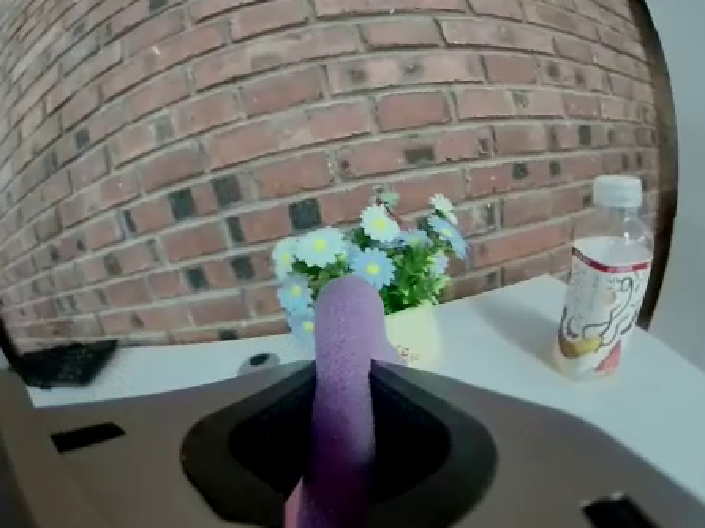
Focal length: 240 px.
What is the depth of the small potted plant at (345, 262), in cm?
21.7
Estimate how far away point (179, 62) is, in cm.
25.7
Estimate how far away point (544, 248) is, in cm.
37.7
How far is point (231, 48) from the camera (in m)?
0.26
